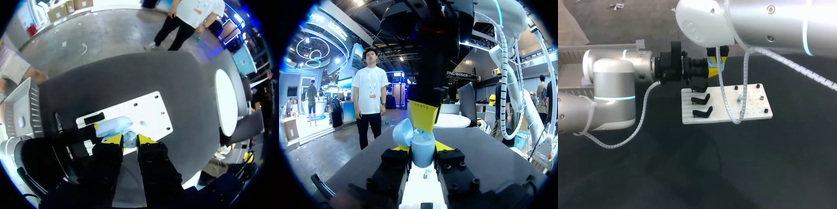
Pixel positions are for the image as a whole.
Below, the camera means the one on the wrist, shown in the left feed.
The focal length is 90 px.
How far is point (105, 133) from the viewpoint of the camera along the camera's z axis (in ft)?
0.329

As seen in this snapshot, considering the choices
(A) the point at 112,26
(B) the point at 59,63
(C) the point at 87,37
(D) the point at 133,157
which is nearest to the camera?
(D) the point at 133,157

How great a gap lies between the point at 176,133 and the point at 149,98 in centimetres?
16.8

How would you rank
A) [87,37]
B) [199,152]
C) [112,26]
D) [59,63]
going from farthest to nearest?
[112,26]
[87,37]
[59,63]
[199,152]

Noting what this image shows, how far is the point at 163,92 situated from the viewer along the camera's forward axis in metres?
0.330

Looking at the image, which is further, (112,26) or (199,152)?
(112,26)

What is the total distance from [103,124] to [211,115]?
1.719 ft

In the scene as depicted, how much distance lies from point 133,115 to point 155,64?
0.739 feet

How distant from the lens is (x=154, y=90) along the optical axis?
32.2 cm

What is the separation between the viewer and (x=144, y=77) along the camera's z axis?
1.072 feet

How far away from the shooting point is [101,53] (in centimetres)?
109.3

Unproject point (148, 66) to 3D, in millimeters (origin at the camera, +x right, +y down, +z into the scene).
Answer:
(56, -140, 342)

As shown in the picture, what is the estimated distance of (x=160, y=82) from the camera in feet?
1.103

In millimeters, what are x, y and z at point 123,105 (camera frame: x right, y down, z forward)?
(-34, 11, 286)

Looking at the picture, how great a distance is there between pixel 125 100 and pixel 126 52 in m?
1.105

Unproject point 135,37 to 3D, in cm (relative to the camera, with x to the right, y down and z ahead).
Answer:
(2.9, -107.9, 127.1)

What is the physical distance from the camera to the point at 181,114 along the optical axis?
0.327 metres

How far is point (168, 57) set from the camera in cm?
37.6

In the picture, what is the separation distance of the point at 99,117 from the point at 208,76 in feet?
6.888

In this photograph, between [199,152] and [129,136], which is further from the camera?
[199,152]

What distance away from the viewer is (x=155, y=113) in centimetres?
30.0

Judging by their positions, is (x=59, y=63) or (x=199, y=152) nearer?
(x=199, y=152)

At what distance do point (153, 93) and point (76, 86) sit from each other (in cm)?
26.8
